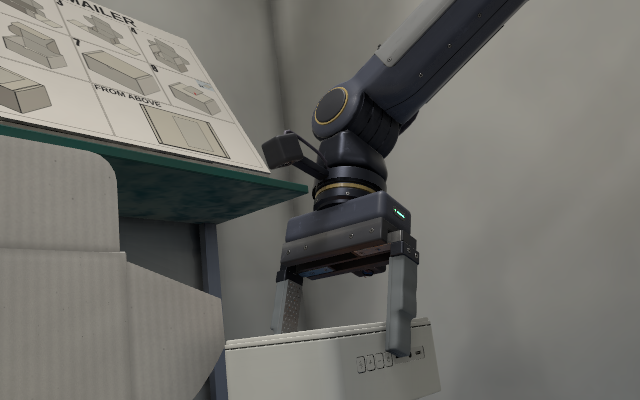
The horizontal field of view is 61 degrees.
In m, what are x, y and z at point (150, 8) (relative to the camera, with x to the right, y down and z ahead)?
(-0.272, -0.308, 0.881)

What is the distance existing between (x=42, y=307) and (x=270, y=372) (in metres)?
0.160

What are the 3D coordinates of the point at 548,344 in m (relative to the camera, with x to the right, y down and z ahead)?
(0.295, 0.187, 0.709)

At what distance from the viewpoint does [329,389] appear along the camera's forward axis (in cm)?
35.3

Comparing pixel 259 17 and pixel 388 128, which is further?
pixel 259 17

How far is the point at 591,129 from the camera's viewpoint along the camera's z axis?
70.5 centimetres

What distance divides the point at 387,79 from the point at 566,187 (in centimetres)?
34.6

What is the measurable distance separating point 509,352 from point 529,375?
37 mm

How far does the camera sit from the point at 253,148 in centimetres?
71.3

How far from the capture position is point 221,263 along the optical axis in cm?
86.2

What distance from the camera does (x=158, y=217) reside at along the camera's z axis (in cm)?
77.1

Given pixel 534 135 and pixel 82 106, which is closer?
pixel 82 106

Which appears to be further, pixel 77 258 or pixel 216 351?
pixel 216 351

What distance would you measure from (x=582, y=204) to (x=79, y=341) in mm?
604

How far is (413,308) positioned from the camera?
0.419 meters

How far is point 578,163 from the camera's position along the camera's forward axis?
71.0cm

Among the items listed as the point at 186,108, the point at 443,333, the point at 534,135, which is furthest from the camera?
the point at 443,333

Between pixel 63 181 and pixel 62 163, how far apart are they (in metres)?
0.014

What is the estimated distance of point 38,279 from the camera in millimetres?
372

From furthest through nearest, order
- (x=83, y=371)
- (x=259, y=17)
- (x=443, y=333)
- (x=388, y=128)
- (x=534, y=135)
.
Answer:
(x=259, y=17) → (x=443, y=333) → (x=534, y=135) → (x=388, y=128) → (x=83, y=371)

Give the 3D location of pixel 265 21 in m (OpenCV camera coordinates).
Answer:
(-0.110, -0.360, 1.106)

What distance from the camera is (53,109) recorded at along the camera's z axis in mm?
506

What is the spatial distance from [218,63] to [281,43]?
17.9 centimetres
